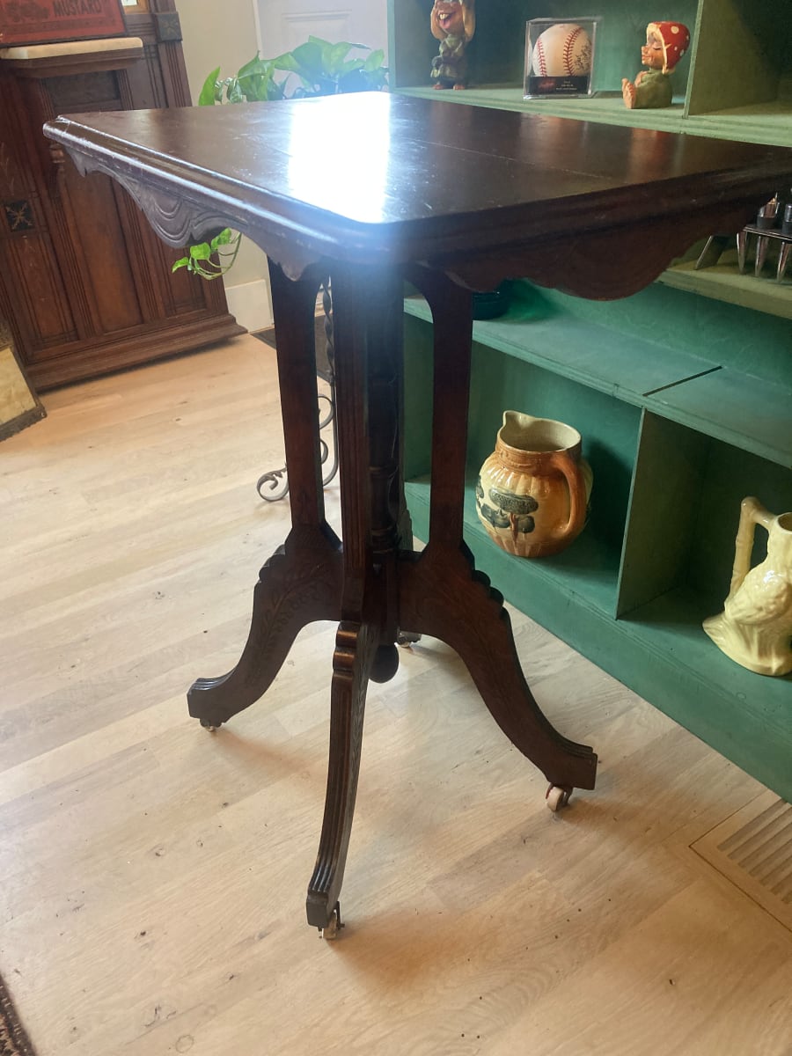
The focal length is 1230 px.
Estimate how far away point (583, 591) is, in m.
1.68
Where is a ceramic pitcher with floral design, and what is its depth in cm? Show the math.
Location: (533, 486)
Edges: (529, 556), (539, 418)
Apparent span = √((539 − 529)² + (556 − 418)²) = 138 px
Actual span ≈ 19.1 cm
Distance = focal length × actual span ÷ apparent span = 1230 × 19.1 ÷ 138 = 170.2 cm
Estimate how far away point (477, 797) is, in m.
1.51
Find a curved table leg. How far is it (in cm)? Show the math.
Location: (453, 566)
Edges: (415, 275), (550, 781)
Apparent span = √((550 − 415)² + (781 − 275)²) = 524 px
Actual span ≈ 60.2 cm
Distance = focal length × actual span ÷ apparent span = 1230 × 60.2 ÷ 524 = 141.3 cm
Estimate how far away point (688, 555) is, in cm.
168.2
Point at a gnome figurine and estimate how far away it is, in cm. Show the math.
Location: (658, 67)
Edges: (638, 109), (676, 22)
Apparent span = √((676 − 638)² + (109 − 22)²) = 95 px
Actual span ≈ 11.0 cm
Distance = focal length × actual span ÷ apparent span = 1230 × 11.0 ÷ 95 = 142.4 cm
